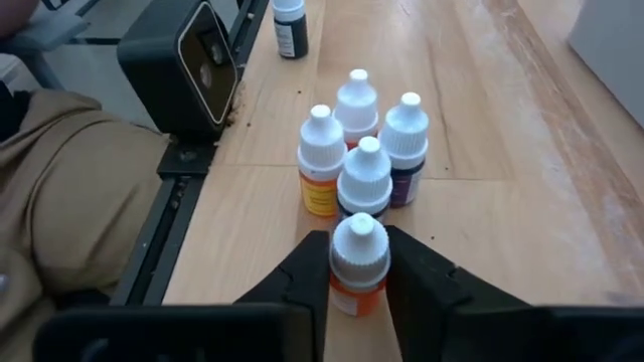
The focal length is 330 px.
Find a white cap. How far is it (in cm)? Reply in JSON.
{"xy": [358, 255], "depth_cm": 8.3}
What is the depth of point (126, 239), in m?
0.39
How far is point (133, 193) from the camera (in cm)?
39.9
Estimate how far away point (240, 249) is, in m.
0.13
